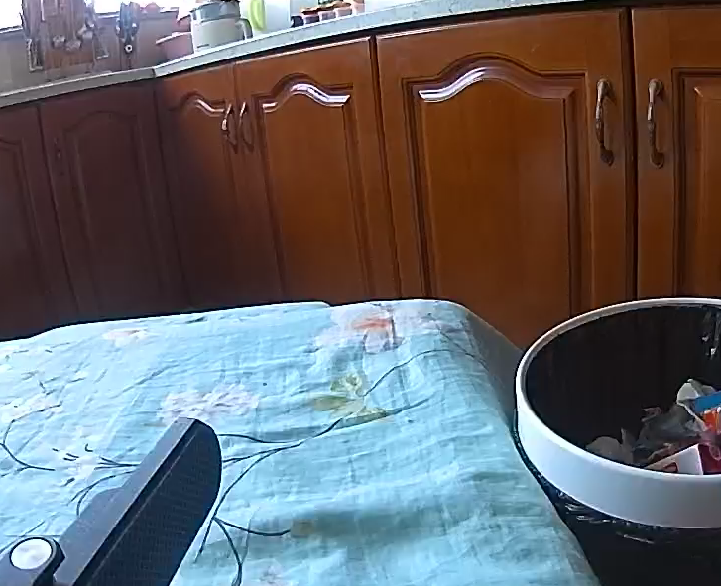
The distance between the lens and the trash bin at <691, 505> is twenty-two centimetres.
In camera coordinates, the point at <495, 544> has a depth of twenty-four centimetres.
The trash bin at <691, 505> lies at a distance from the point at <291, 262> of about one hundred twenty-one centimetres.
